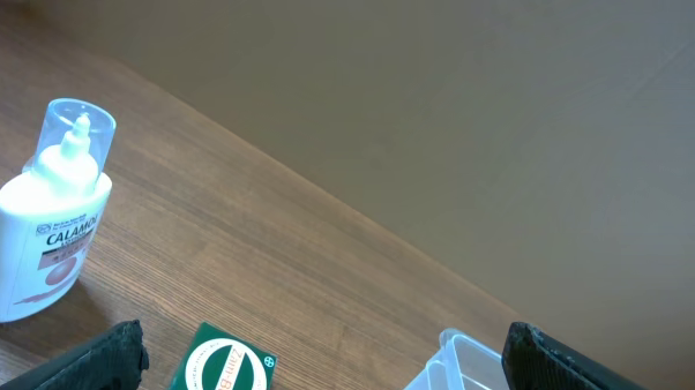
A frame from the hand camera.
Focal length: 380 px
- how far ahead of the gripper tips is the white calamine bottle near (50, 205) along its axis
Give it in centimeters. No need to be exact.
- 10 cm
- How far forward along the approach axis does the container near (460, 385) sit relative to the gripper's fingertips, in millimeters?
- 96 mm
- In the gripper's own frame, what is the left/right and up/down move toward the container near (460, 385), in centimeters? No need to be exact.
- Right by 9 cm, then down by 14 cm
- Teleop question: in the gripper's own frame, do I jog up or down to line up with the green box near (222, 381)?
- Down
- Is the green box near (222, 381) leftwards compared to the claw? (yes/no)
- Yes
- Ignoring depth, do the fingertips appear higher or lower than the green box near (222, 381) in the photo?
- Higher
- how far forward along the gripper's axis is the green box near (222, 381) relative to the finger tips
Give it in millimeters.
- 92 mm
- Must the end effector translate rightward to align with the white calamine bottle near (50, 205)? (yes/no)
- No
